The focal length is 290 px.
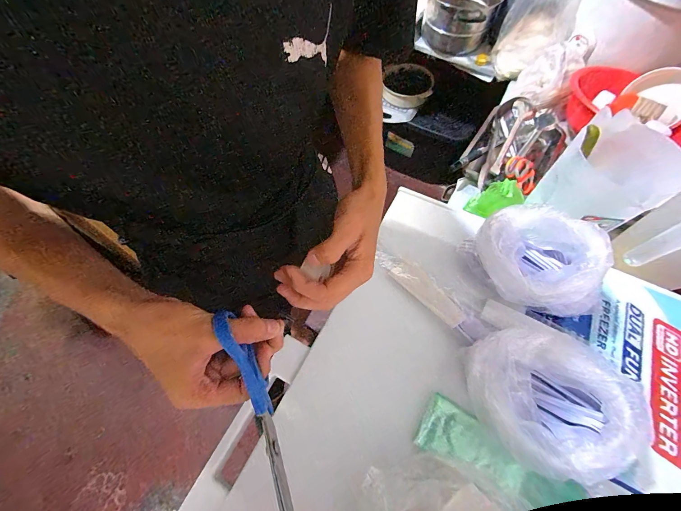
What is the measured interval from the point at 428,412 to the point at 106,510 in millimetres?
1299

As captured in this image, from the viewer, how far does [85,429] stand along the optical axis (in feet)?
3.849

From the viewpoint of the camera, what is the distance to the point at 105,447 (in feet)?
3.604

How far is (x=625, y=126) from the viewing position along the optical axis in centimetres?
52.6

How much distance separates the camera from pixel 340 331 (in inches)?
17.85

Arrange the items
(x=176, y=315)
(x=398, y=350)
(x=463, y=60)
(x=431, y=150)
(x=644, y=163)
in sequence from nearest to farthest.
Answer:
(x=176, y=315), (x=398, y=350), (x=644, y=163), (x=463, y=60), (x=431, y=150)

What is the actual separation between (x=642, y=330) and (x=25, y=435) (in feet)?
6.302

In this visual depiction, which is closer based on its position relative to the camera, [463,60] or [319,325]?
[319,325]

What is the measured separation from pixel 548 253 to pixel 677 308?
0.211 metres

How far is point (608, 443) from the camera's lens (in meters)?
0.312

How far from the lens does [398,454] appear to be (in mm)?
363

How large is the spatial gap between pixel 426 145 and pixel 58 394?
6.489 ft

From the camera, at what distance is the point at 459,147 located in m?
1.259

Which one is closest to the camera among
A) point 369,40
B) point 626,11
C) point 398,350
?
point 369,40

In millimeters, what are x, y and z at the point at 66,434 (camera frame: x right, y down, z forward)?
(-1090, 714, 1167)

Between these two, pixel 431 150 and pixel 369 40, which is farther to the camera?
pixel 431 150

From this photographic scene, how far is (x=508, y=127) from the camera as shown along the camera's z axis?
2.686 feet

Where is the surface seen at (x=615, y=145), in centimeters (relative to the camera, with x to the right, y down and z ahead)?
(51.6, -20.7, 54.9)

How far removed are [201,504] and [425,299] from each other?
0.395 meters

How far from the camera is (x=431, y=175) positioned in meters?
1.415

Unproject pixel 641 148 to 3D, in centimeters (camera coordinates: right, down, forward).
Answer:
(51.6, -18.4, 50.3)

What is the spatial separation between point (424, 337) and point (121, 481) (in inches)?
50.56

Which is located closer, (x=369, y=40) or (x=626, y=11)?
(x=369, y=40)
